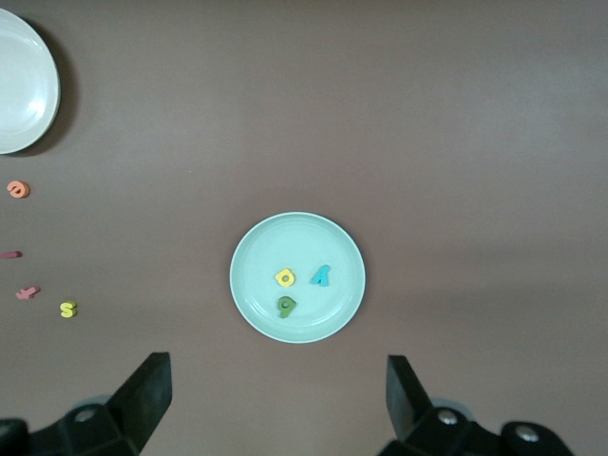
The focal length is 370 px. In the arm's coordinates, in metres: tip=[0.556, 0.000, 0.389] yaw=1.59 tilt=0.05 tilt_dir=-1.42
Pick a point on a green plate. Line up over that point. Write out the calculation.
Green plate: at (298, 241)
Spot straight below the gripper: (310, 237)
Gap right in the picture ≈ -0.018 m
Gap up in the picture ≈ -0.007 m
Picture right, in the arm's axes = (cos(yaw), sin(yaw)) = (cos(1.59), sin(1.59)) = (-0.019, 1.000)
Picture up, in the arm's axes = (-sin(yaw), cos(yaw)) = (-1.000, -0.019)
Move = gap right × picture right + gap up × picture up = -0.018 × (-0.019, 1.000) + (-0.007) × (-1.000, -0.019) = (0.007, -0.018) m
New position = tip + move = (0.556, 0.000) + (0.007, -0.018) = (0.563, -0.018) m
Distance to move = √(0.007² + (-0.018)²) = 0.019 m
Lined up before moving (within 0.02 m)? 0.019 < 0.02, so yes
